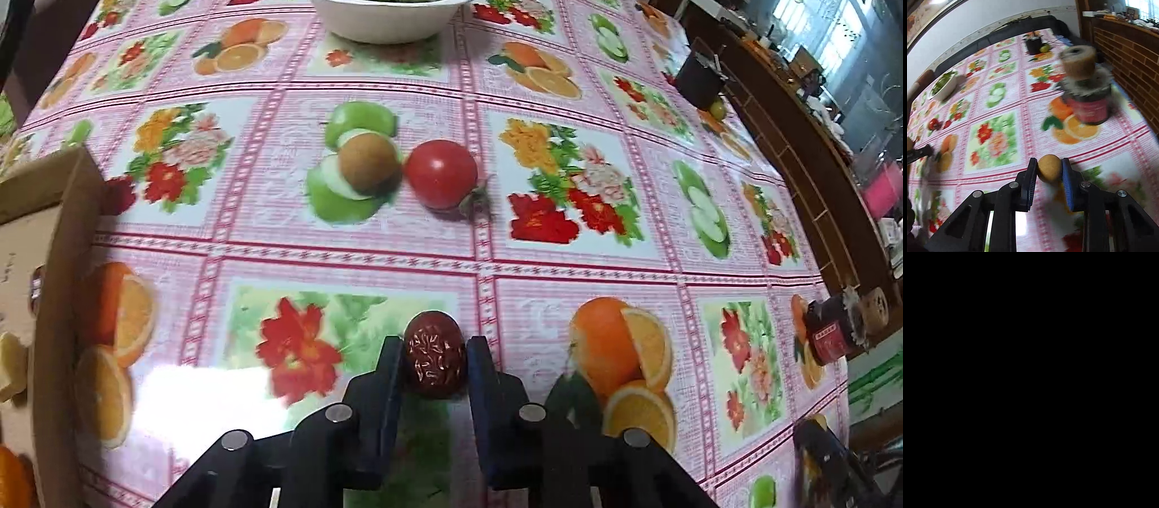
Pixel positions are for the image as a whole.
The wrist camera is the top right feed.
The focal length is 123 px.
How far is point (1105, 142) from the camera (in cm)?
13.2
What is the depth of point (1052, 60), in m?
0.271
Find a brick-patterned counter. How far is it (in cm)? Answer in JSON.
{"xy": [1145, 72], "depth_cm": 49.3}
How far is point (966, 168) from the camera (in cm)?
15.0
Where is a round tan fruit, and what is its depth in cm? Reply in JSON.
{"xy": [1049, 169], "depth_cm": 10.6}
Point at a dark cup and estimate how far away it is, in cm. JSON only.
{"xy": [1033, 45], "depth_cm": 31.4}
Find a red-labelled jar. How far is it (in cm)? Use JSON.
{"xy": [1087, 104], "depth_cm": 12.1}
